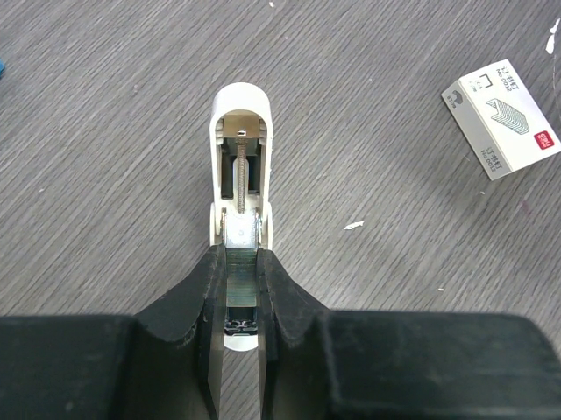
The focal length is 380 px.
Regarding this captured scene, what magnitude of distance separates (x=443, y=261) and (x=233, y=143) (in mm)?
121

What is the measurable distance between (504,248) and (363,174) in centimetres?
7.8

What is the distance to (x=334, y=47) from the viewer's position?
0.217m

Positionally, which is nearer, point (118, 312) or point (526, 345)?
point (526, 345)

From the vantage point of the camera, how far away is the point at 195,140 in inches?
7.65

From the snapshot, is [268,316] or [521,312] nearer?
[268,316]

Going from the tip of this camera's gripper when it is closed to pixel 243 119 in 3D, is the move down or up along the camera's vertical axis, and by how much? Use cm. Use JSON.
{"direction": "up", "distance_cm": 5.0}

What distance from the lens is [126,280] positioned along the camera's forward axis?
17.3 centimetres

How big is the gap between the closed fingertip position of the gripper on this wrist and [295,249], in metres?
0.045

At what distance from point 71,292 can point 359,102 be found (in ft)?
0.578

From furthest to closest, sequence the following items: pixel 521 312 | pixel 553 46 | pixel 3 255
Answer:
pixel 553 46, pixel 521 312, pixel 3 255

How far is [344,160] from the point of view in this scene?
0.200m

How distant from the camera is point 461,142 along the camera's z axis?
210 millimetres

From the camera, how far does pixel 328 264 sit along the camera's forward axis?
0.611 ft

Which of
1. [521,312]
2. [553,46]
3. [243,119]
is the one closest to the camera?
[243,119]

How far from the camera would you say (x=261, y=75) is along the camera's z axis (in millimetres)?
208

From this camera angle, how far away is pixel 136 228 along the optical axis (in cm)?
18.0

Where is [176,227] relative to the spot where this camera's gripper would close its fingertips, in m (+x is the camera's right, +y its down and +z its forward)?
(-0.034, -0.010, 0.034)

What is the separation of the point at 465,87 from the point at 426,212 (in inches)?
2.62

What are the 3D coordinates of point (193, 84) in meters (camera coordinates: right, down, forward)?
(-0.048, -0.068, 0.202)

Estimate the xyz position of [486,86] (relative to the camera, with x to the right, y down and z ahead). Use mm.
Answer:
(103, -63, 200)

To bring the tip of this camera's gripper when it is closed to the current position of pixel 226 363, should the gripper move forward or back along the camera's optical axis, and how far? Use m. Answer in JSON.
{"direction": "forward", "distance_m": 0.021}

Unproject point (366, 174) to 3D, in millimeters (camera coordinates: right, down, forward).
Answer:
(44, -18, 200)

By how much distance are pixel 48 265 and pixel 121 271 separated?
0.035 m

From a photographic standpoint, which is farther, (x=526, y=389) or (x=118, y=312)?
(x=118, y=312)

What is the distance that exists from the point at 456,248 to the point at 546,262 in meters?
0.045

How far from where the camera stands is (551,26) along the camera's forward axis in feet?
0.772
